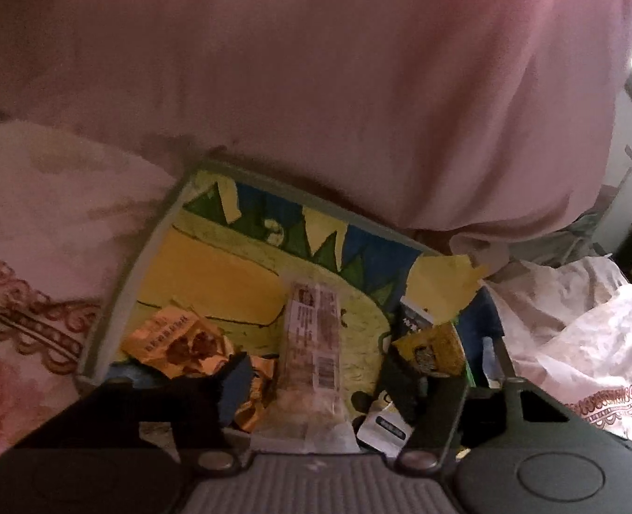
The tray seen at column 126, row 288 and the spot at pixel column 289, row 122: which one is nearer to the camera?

tray seen at column 126, row 288

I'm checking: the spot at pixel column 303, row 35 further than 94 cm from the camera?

No.

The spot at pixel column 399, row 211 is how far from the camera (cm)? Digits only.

46.6

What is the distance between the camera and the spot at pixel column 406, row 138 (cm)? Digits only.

43.3

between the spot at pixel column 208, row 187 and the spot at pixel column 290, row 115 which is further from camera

spot at pixel column 290, row 115

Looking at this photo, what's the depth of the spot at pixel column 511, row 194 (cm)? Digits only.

43.9

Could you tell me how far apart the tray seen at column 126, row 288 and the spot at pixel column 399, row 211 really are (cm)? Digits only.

36.5

